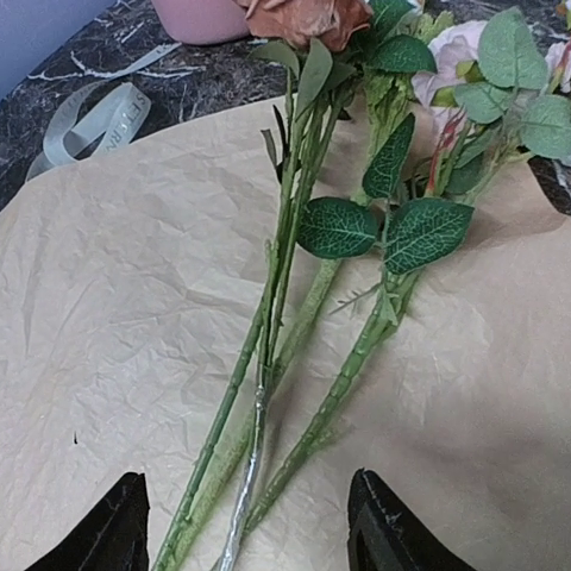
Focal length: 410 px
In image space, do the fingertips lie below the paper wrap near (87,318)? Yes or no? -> Yes
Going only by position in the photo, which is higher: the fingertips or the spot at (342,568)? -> The fingertips
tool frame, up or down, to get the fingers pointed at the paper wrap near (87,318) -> down
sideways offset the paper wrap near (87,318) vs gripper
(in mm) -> 91 left
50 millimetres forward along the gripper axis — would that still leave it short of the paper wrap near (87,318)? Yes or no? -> Yes
